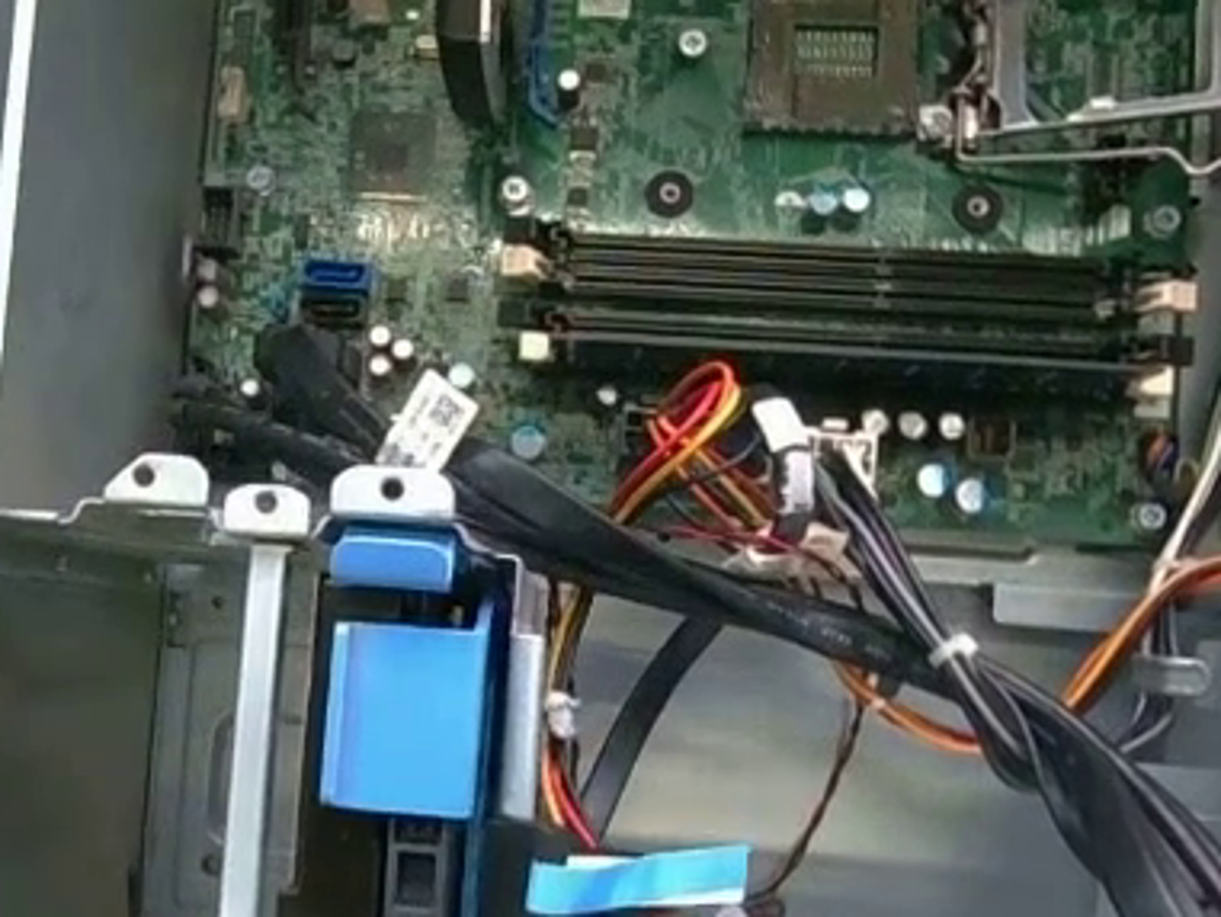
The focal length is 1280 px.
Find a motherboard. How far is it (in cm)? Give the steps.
Pixel: (626, 78)
Endpoints: (211, 98), (1196, 170)
Apparent span = √((1196 - 211)² + (170 - 98)²) = 988 px
Actual span ≈ 24.5 cm
Depth = focal length × actual span / apparent span = 1280 × 24.5 / 988 = 31.7 cm
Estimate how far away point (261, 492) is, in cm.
18.2
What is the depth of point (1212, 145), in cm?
28.9
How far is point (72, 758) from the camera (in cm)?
27.7
